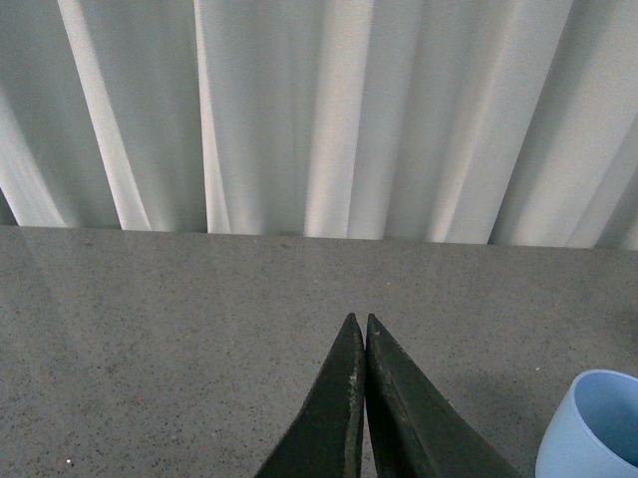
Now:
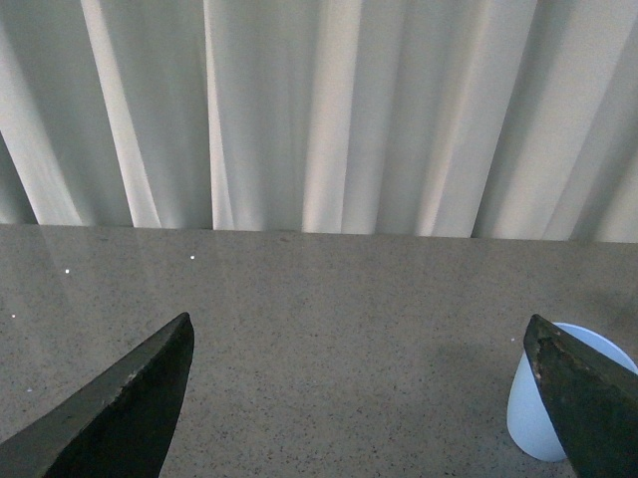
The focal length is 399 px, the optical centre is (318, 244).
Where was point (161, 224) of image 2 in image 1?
[151, 226]
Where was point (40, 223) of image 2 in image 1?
[20, 224]
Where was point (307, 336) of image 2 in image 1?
[309, 362]
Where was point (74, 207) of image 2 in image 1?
[55, 208]
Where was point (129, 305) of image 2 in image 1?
[112, 323]
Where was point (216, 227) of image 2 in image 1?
[211, 230]
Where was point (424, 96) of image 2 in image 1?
[442, 89]
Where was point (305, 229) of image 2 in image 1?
[308, 233]
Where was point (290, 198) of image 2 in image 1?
[291, 199]
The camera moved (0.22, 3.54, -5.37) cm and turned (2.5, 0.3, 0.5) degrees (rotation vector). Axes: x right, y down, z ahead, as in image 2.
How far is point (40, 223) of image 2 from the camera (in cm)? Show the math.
In image 1: (20, 224)
Lens distortion: small
Corrected for the turn = (20, 224) rotated by (-2.5, -0.3, -0.5) degrees = (17, 244)
Disparity in x = 17 - 40 = -23 px
Pixels from centre = 17 - 318 = -301 px
Depth = (focal length * move right - pixels from centre * move ahead) / disparity = (399 * 0.22 - (-301) * (-5.37)) / (-23) = (87.78 - 1616.37) / (-23) = -1528.59 / (-23) = 66.5 cm
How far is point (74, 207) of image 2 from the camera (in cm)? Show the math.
In image 1: (55, 208)
Lens distortion: small
Corrected for the turn = (55, 208) rotated by (-2.5, -0.3, -0.5) degrees = (53, 228)
Disparity in x = 53 - 74 = -21 px
Pixels from centre = 53 - 318 = -265 px
Depth = (focal length * move right - pixels from centre * move ahead) / disparity = (399 * 0.22 - (-265) * (-5.37)) / (-21) = (87.78 - 1423.05) / (-21) = -1335.27 / (-21) = 63.6 cm
